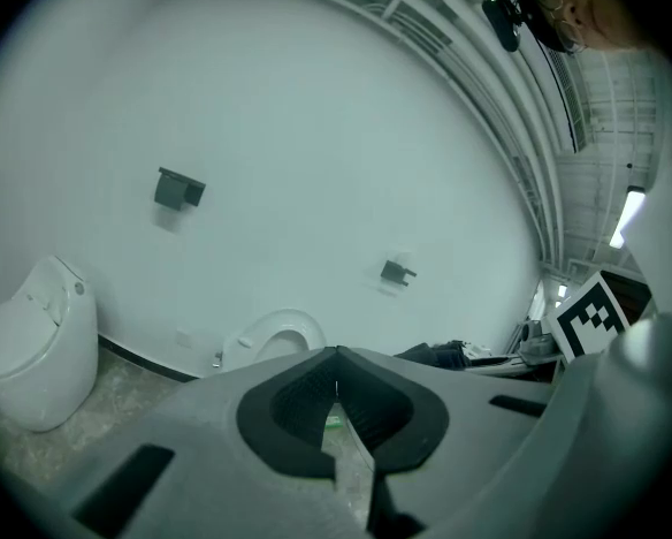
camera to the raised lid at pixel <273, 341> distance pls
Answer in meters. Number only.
0.527

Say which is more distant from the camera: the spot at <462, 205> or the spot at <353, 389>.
spot at <462, 205>

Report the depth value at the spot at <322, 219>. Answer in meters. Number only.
0.785

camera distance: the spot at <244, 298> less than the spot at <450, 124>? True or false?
true

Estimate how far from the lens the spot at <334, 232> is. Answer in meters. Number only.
0.820

